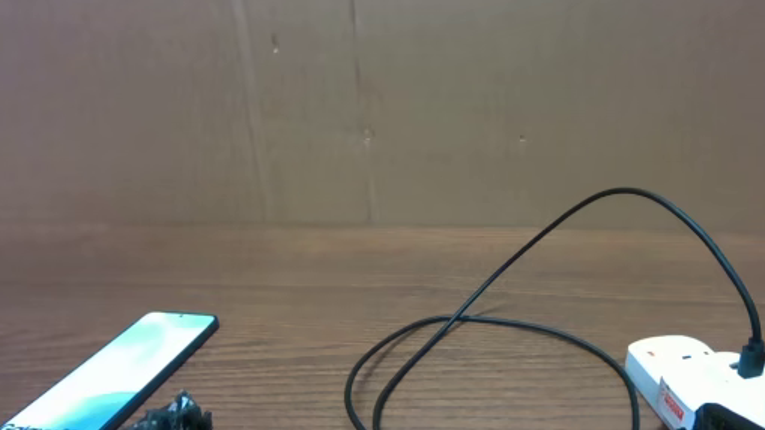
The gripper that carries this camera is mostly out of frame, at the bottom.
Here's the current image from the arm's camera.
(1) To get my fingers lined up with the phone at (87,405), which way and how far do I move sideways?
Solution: For the phone at (87,405): 0.26 m to the left.
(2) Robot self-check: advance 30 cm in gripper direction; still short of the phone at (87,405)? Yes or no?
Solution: No.
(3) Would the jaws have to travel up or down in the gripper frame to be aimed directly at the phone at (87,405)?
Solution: In the tool frame, pointing straight at the phone at (87,405) requires the gripper to move down.
